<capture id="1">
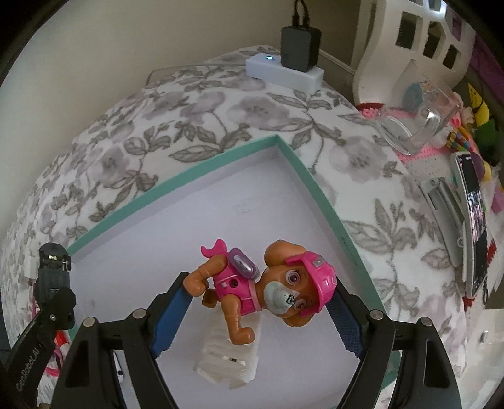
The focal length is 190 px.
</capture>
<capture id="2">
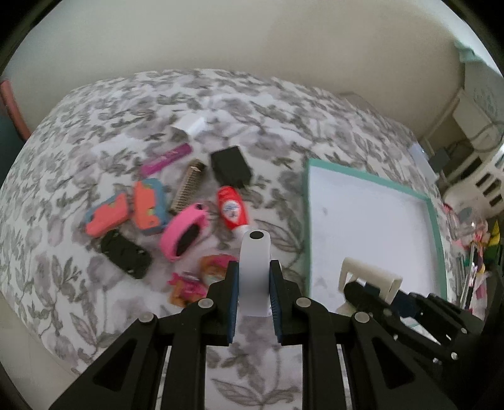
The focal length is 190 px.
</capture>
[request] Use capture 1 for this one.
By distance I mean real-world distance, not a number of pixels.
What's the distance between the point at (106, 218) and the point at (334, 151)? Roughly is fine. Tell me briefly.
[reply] Looks like 24cm.
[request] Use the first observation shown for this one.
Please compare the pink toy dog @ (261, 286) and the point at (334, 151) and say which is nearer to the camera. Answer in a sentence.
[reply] It's the pink toy dog @ (261, 286).
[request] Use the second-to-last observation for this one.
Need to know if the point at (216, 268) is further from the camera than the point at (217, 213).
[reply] No
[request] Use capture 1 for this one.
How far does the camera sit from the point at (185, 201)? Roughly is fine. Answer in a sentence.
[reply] Its depth is about 18cm.
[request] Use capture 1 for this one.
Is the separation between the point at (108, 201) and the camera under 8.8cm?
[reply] No
